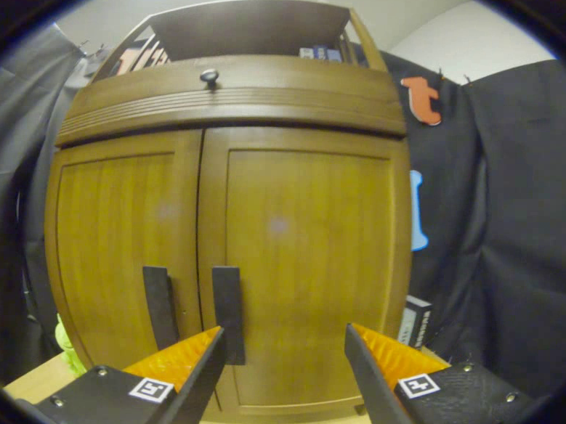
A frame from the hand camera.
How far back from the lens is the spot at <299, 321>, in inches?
Looks like 10.8 in.
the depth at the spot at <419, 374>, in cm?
6.4 cm, roughly.
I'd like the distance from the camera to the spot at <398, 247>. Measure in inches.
Somewhere near 11.0 in.
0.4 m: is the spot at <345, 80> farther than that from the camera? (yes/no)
no
